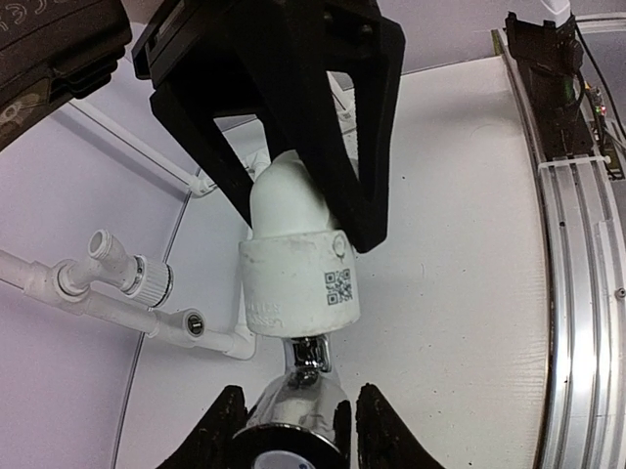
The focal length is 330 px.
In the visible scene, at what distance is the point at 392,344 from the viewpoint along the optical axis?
362mm

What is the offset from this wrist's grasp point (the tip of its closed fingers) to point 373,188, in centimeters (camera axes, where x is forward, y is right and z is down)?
(0.6, 2.1, -6.4)

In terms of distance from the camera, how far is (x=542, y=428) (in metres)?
0.23

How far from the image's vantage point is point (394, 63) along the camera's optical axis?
0.10 metres

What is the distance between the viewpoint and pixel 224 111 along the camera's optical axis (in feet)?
0.37

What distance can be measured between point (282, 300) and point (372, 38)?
8.6 cm

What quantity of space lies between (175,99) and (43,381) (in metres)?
0.70

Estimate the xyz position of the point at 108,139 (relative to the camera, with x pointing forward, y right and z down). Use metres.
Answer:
(0.639, -0.440, -0.200)

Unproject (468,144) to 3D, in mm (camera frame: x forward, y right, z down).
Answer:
(424, 231, -120)

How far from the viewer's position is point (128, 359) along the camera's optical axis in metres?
0.64

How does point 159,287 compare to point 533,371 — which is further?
point 533,371

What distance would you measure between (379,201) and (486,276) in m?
0.30

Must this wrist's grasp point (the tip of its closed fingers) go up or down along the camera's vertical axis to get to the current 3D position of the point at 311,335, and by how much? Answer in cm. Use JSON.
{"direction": "up", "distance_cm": 2.2}

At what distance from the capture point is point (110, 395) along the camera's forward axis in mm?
587

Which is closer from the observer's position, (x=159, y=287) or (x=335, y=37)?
(x=335, y=37)

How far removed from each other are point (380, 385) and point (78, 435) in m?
0.65

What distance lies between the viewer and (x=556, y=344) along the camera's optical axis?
252 millimetres

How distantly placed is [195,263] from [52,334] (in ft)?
1.12

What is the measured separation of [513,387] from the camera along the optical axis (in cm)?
26.5

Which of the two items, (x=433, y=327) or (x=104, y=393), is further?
(x=104, y=393)

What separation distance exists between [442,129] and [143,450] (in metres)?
0.77

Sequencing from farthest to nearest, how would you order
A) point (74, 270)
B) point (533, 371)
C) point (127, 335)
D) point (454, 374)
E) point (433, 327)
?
point (127, 335) → point (433, 327) → point (454, 374) → point (533, 371) → point (74, 270)

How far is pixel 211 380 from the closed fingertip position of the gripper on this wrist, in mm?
457

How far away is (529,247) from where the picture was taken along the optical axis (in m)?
0.32

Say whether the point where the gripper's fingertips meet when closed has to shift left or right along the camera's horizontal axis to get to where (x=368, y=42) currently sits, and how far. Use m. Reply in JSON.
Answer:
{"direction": "right", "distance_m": 0.020}

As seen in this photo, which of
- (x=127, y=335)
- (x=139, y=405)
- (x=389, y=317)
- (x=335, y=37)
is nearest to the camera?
(x=335, y=37)

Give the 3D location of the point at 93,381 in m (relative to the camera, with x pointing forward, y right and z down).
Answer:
(0.563, -0.453, 0.328)
